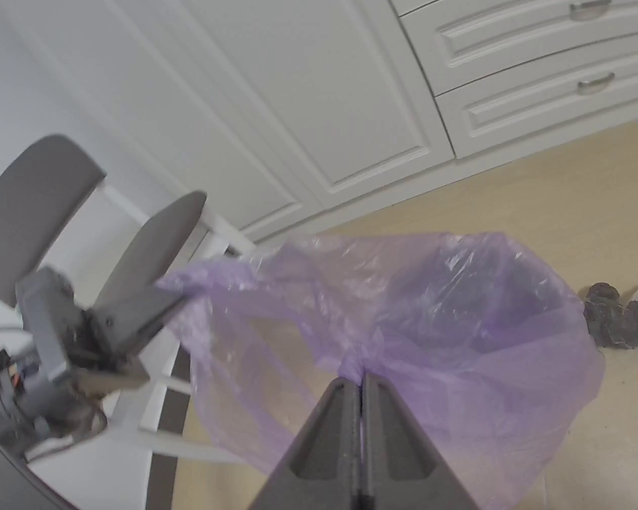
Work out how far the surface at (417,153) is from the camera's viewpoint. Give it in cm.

Approximately 59.8 cm

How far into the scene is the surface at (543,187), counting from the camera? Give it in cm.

Approximately 47.2 cm

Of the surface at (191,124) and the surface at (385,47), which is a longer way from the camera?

The surface at (191,124)

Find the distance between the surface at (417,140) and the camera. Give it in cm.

Approximately 56.9 cm

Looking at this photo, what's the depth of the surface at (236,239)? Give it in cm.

Approximately 42.7 cm

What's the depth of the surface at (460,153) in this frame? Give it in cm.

Approximately 57.1 cm

